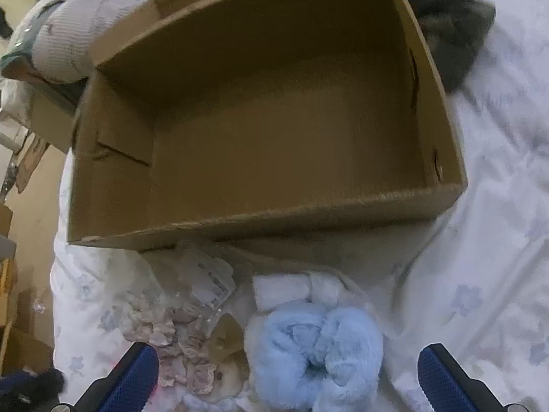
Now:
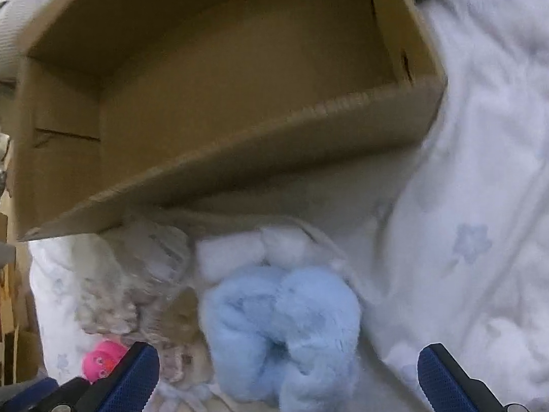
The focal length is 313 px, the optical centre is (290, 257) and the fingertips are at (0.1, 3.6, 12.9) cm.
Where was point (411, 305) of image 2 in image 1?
[416, 343]
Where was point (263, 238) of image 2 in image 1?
[309, 280]
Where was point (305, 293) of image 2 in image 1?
[347, 325]
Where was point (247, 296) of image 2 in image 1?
[297, 324]
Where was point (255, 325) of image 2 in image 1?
[300, 347]
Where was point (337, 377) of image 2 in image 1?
[367, 387]
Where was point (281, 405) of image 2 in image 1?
out of view
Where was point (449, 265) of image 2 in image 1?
[448, 316]
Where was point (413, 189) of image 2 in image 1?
[426, 256]
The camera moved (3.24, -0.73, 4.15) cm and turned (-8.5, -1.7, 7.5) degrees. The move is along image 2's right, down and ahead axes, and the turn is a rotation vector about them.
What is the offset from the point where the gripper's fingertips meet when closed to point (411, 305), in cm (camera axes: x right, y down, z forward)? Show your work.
In image 1: (416, 343)
Lens distortion: too large to triangulate
Depth by eye ≈ 14.6 cm
Right of the camera ≈ 6.0 cm
Down from the camera ≈ 2.4 cm
From the fingertips = (right, down, depth) − fingertips = (6.0, 2.4, 14.6) − (0.1, 3.6, 12.9) = (5.9, -1.2, 1.7) cm
If I closed now, would that point be between the fingertips? no
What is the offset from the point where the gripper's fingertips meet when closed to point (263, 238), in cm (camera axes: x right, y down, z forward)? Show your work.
In image 1: (309, 280)
Lens distortion: small
Without the rotation = (309, 280) rotated by (8.5, 1.7, -7.5) degrees = (318, 230)
Parallax in x = 318 − 263 = 55 px
Pixels from centre = 318 − 290 = 28 px
Depth = (focal length × move right − pixels from centre × move ahead) / parallax = (313 × 3.24 − 28 × 4.15) / 55 = (1014.12 − 116.2) / 55 = 897.92 / 55 = 16.3 cm
Right of the camera = (x − centre x) × depth / focal length = (263 − 290) × 16.3 / 313 = -1.4 cm
Down from the camera = (y − centre y) × depth / focal length = (238 − 257) × 16.3 / 313 = -1.0 cm
From the fingertips = (right, down, depth) − fingertips = (-1.4, -1.0, 16.3) − (0.1, 3.6, 12.9) = (-1.5, -4.6, 3.4) cm
If I closed now, would that point be between the fingertips? no
